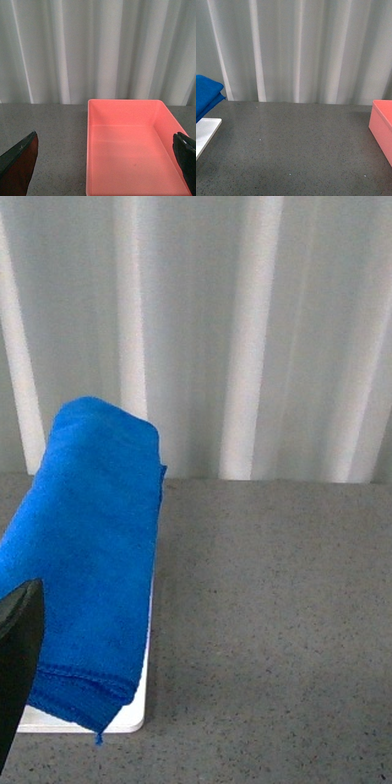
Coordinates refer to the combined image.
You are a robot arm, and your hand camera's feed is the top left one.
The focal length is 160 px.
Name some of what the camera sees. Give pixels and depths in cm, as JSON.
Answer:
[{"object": "bin", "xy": [121, 154], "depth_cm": 46.7}]

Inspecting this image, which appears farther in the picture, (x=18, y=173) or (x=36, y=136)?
(x=36, y=136)

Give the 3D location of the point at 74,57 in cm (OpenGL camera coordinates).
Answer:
(-9.0, 15.5, -62.0)

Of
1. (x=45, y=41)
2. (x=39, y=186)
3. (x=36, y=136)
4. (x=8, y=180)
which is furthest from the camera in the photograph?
(x=45, y=41)

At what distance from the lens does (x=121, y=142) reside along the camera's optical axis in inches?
20.13

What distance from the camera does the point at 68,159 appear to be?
0.45 meters

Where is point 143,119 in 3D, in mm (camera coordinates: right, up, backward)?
(158, -77, -579)

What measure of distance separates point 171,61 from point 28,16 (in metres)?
0.56

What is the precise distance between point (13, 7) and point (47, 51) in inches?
7.06

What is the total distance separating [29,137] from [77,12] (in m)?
0.56

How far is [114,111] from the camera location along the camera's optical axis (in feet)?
1.84

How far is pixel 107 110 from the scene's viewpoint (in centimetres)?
55.7

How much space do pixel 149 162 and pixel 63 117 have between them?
34.3 cm

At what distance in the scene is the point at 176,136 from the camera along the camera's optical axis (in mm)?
98

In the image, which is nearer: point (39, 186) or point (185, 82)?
point (39, 186)

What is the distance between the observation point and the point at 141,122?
23.02 inches

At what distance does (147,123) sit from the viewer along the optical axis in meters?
0.59

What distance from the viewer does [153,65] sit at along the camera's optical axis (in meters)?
0.63
